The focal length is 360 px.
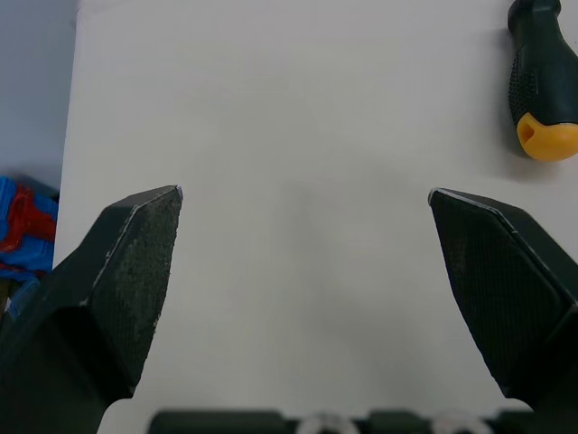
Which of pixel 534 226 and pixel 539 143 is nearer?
pixel 534 226

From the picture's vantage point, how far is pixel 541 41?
171 mm

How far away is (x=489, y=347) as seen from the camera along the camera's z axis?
0.072m

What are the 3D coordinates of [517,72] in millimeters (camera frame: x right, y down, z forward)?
(114, -71, 175)

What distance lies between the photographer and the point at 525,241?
0.065m

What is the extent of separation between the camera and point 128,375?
65 millimetres

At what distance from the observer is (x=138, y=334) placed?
7.0 centimetres

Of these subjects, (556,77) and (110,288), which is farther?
(556,77)

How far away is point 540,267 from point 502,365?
0.071 feet

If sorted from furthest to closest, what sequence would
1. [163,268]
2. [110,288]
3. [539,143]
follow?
[539,143] > [163,268] > [110,288]

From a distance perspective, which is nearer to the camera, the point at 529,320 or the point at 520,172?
the point at 529,320

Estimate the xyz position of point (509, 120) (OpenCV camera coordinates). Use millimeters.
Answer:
(108, -47, 172)

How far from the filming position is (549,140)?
15.2cm

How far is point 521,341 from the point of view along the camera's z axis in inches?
2.49

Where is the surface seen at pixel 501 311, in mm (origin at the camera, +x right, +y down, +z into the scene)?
(41, 18, 68)

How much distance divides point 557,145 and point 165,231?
0.533 ft

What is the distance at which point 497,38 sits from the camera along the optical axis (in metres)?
0.198

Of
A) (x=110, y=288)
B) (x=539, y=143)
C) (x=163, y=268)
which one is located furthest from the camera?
(x=539, y=143)

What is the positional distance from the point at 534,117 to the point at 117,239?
0.582 feet

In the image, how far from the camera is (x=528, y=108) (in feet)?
0.533

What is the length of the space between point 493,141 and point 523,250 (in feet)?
0.418

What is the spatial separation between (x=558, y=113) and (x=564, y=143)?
0.014m
